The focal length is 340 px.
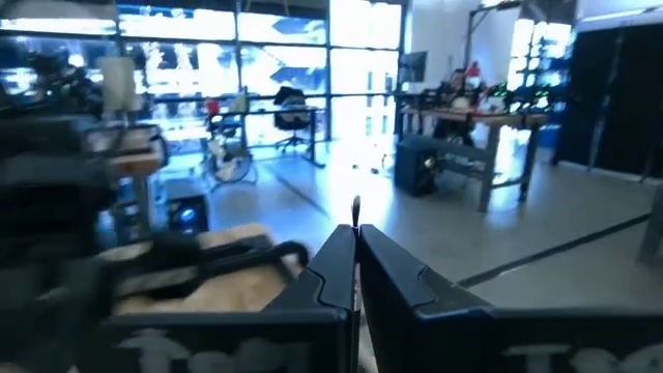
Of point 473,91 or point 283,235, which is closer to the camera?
point 283,235

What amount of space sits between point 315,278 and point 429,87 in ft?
14.413

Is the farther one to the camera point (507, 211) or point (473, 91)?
point (473, 91)

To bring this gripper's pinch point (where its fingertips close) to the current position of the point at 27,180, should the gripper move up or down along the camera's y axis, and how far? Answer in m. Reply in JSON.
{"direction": "up", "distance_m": 0.020}

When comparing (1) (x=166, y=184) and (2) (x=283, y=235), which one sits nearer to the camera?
(1) (x=166, y=184)

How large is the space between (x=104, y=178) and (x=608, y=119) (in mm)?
5047

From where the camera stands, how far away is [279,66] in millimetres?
4555

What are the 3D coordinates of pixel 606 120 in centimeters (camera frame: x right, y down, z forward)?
(324.4, -73.4, 389.9)

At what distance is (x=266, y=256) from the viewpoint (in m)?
0.586

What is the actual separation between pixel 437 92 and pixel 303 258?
3521mm

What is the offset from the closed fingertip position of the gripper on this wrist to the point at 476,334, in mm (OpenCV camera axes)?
(7, 0, -69)

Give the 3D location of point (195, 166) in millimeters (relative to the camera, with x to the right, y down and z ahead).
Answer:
(-1466, -189, 3687)

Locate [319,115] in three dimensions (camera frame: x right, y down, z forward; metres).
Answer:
(-0.139, -0.984, 4.886)

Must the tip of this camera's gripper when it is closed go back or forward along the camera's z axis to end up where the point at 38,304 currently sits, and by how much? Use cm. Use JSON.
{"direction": "forward", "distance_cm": 6.7}

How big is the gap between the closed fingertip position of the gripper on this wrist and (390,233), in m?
2.548

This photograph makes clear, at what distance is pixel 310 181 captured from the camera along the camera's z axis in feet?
12.358

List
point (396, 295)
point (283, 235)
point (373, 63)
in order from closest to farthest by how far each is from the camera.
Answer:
point (396, 295)
point (283, 235)
point (373, 63)

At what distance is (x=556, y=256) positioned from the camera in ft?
7.311

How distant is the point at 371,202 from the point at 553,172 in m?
2.581

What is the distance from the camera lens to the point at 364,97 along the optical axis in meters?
5.021

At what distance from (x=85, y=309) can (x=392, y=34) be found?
17.813 ft

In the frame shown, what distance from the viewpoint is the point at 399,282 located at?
0.223ft

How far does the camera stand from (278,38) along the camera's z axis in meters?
4.498

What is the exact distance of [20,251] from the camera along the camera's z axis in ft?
0.649

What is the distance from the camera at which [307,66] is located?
469.1 centimetres

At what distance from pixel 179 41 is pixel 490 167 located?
12.342ft

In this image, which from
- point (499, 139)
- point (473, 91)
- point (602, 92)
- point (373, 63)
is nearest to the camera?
point (499, 139)
